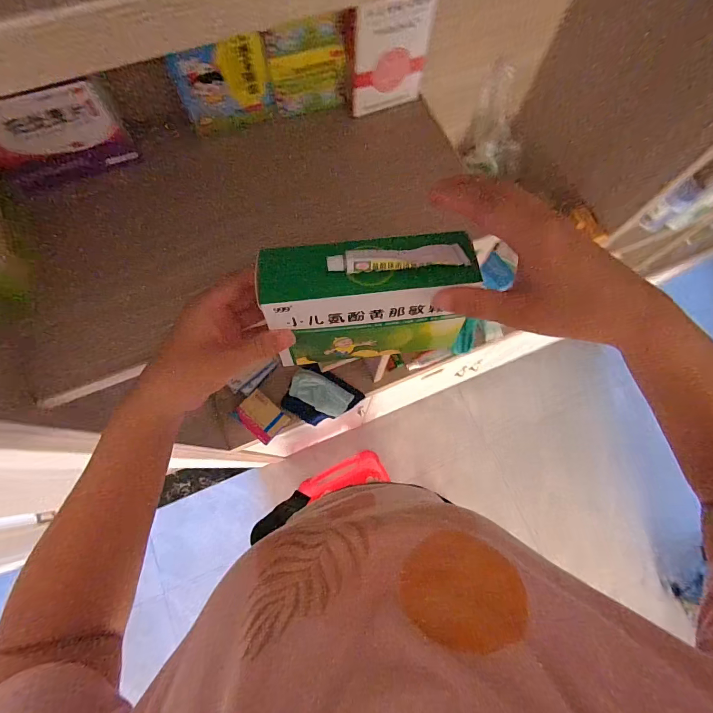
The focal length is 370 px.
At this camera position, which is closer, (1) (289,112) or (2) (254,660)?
(2) (254,660)

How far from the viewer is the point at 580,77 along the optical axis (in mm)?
577

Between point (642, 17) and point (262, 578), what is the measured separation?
2.492 feet

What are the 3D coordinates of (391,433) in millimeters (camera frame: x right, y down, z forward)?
(175, 382, 1832)

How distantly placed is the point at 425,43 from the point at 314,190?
208 millimetres

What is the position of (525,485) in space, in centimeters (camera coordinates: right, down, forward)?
(81.5, 62.2, 179.0)

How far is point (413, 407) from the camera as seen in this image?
1.82 m

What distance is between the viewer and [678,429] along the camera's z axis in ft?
0.88

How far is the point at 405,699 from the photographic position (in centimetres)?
16.2

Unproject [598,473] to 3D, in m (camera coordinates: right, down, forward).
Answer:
(1.129, 0.546, 1.727)

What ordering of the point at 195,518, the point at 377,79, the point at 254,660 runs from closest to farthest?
the point at 254,660
the point at 377,79
the point at 195,518

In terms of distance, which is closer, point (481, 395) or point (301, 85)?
point (301, 85)

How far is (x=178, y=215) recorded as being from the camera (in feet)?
1.56

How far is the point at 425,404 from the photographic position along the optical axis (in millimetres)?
1829

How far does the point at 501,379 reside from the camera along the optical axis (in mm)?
1830

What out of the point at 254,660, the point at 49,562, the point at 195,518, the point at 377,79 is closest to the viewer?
the point at 254,660

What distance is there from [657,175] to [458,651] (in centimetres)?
63.3

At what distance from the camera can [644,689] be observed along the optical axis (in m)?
0.16

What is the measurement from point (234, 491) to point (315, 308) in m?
1.74

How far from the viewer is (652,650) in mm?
176

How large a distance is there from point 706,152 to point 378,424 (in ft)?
5.12

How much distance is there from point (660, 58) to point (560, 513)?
185.6cm

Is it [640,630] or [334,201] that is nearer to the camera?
[640,630]
